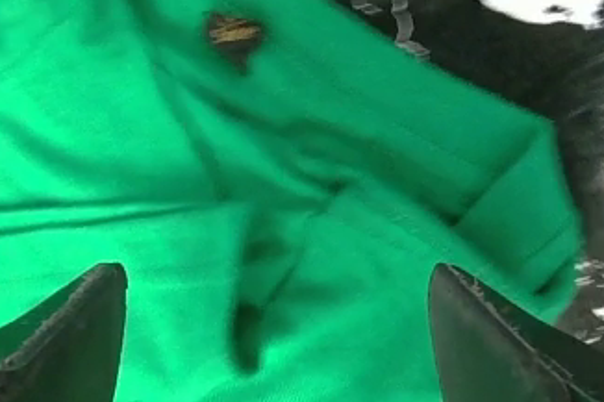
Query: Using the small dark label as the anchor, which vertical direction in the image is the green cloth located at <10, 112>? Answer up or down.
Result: Down
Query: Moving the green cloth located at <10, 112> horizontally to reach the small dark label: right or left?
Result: Right
